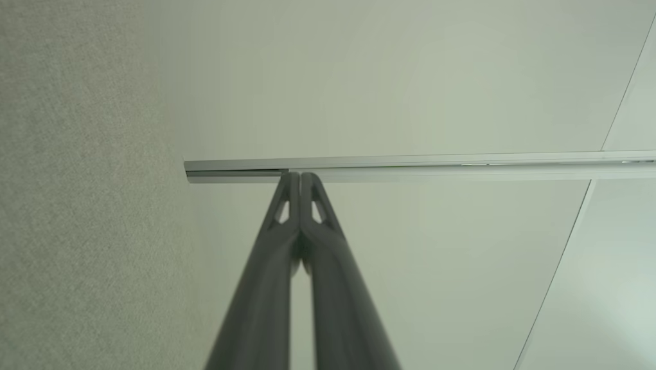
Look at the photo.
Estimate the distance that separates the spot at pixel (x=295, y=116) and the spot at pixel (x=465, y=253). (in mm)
roughly 556 mm
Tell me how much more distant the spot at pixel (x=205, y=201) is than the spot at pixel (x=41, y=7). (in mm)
roughly 584 mm
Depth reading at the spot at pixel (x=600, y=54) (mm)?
roughly 623 mm
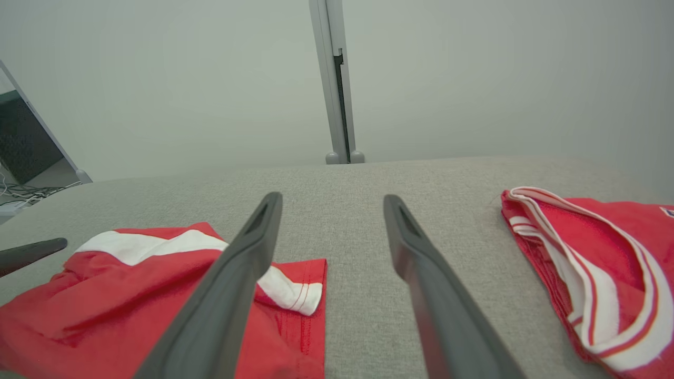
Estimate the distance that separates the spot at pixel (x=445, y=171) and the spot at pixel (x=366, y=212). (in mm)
roughly 150 mm
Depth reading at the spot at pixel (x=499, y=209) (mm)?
roughly 289 mm
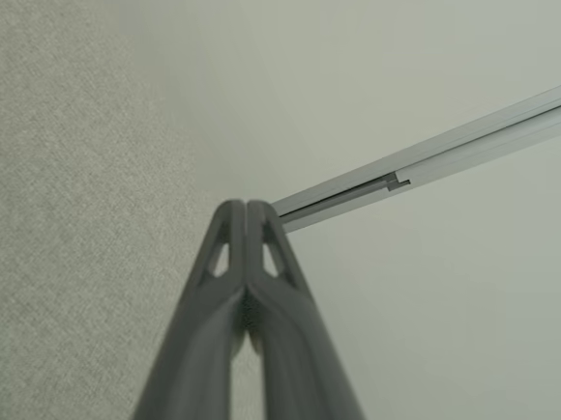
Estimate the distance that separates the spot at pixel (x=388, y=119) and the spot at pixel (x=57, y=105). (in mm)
roughly 536 mm
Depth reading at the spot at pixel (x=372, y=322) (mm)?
roughly 820 mm
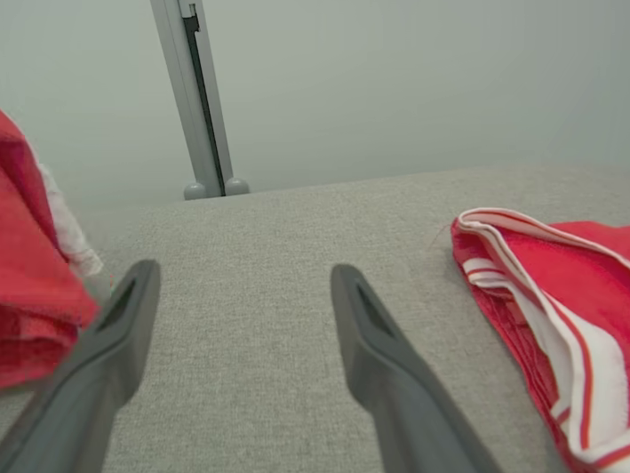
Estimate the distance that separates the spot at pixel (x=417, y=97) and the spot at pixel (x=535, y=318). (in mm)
roughly 503 mm
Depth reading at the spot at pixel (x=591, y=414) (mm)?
roughly 177 mm
